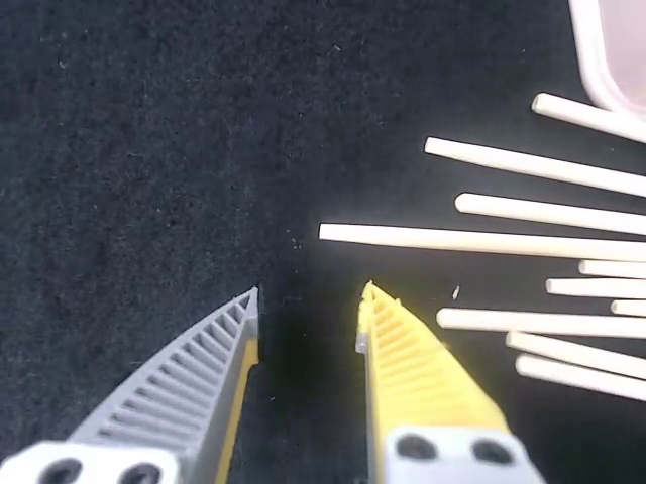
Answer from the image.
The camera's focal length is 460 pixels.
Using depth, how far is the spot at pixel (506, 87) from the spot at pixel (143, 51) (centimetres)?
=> 11.0 cm
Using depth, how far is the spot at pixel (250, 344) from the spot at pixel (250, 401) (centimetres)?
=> 2.4 cm
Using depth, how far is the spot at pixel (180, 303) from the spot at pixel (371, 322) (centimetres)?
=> 5.7 cm
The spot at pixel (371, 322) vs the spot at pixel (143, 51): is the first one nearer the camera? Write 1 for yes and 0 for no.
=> 1
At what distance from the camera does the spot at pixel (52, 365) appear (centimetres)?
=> 13.1 cm
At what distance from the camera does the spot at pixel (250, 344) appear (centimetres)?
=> 12.0 cm
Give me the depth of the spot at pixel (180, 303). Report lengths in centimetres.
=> 13.4 cm
